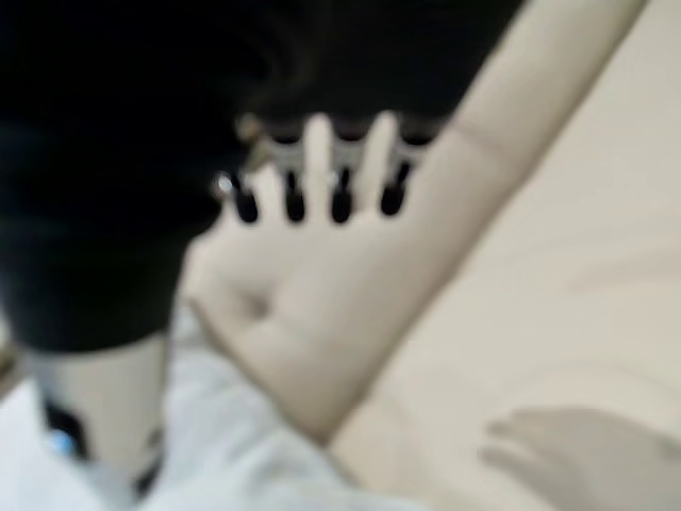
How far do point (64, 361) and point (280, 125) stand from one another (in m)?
0.072

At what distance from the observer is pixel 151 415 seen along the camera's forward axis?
90mm

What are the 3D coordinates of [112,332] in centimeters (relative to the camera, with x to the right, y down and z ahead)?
(-4.3, 1.2, 6.9)

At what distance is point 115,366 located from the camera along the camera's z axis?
0.074 m

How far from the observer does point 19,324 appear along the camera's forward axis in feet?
0.208

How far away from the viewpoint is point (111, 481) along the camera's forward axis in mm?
104

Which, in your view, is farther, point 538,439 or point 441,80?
point 538,439

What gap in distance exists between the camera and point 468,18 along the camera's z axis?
0.067m

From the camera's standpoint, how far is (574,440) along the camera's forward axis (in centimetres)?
19.7

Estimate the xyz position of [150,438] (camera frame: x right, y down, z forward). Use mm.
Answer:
(-51, 48, 98)

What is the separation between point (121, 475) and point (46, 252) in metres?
0.082

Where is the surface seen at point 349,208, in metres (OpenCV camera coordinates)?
(0.012, -0.031, 0.165)

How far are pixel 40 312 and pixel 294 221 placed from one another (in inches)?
4.86

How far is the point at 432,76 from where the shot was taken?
0.075 meters

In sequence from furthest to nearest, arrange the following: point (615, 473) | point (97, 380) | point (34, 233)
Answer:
point (615, 473) > point (97, 380) > point (34, 233)

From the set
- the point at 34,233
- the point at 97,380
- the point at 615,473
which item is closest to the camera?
the point at 34,233

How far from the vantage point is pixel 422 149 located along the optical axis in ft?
0.392

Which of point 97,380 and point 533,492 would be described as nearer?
point 97,380

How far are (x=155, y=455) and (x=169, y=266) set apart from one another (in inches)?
3.14

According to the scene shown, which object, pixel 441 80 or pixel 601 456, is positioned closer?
pixel 441 80

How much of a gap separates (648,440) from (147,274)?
0.816ft

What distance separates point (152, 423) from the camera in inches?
3.68

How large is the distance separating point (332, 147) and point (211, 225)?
86 mm
